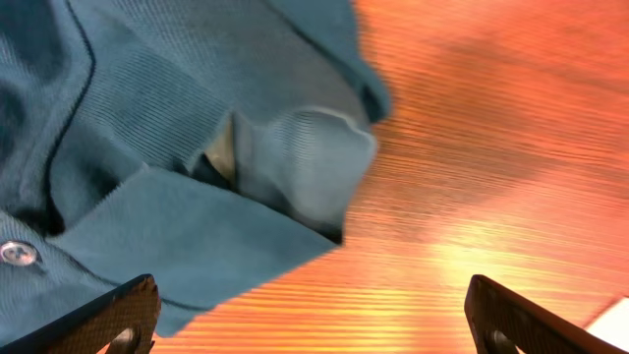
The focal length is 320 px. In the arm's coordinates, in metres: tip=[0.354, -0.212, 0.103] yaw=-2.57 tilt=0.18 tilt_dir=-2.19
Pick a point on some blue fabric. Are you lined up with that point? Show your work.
Blue fabric: at (132, 74)
Going straight down, the gripper lands at: (285, 174)
Gap right in the picture ≈ -0.077 m
Gap up in the picture ≈ 0.053 m
Picture right, in the arm's axes = (cos(yaw), sin(yaw)) = (cos(-2.57), sin(-2.57)) = (-0.841, -0.541)
Picture up, in the arm's axes = (-sin(yaw), cos(yaw)) = (0.541, -0.841)
Move = gap right × picture right + gap up × picture up = -0.077 × (-0.841, -0.541) + 0.053 × (0.541, -0.841) = (0.093, -0.003) m
Target = tip + move = (0.354, -0.212) + (0.093, -0.003) = (0.447, -0.215) m
Distance to move = √(0.093² + (-0.003)²) = 0.093 m
Lined up (within 0.02 m)? 0.093 ≥ 0.02, so no
